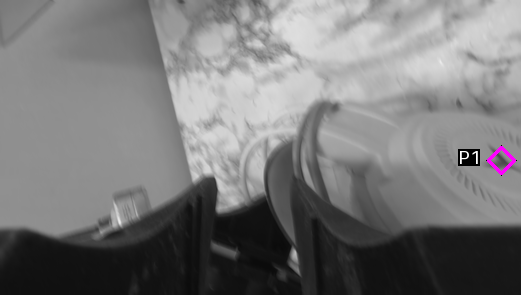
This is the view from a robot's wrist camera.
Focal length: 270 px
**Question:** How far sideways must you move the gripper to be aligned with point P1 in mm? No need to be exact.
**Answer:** 119 to the right

